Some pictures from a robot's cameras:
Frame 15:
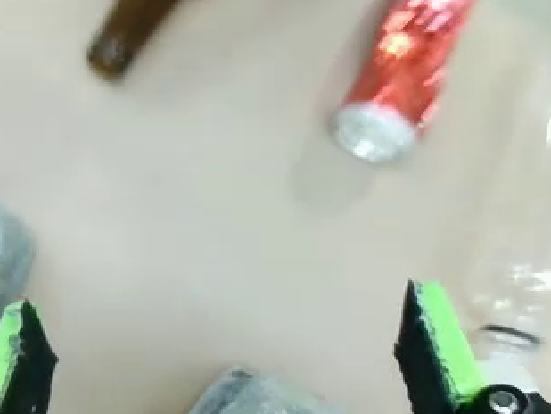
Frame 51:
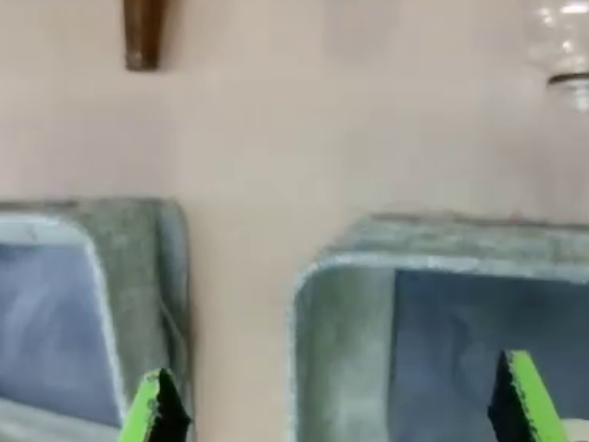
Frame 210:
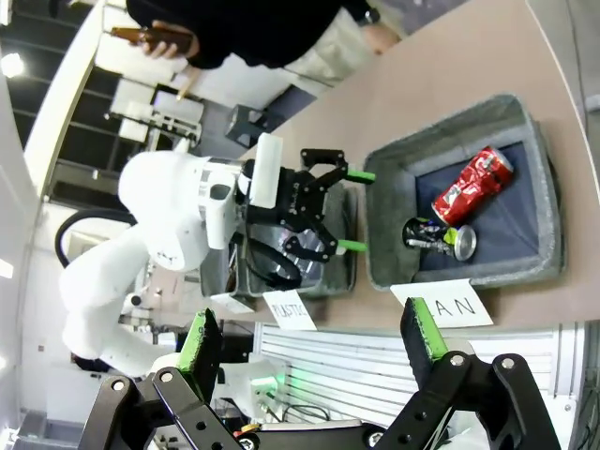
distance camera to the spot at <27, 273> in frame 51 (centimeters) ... 46
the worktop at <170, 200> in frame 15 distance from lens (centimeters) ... 37
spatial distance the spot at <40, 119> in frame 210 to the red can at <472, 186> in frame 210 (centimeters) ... 552
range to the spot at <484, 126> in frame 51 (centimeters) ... 34
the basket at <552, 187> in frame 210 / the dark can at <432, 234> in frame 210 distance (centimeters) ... 19
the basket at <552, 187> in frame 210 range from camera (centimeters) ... 31
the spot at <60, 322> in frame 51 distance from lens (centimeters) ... 46
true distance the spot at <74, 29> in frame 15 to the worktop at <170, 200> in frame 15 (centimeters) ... 12
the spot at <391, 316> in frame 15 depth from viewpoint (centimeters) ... 40
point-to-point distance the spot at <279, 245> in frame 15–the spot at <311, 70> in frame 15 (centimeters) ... 11
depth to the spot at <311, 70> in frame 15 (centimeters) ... 41
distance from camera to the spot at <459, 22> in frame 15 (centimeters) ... 39
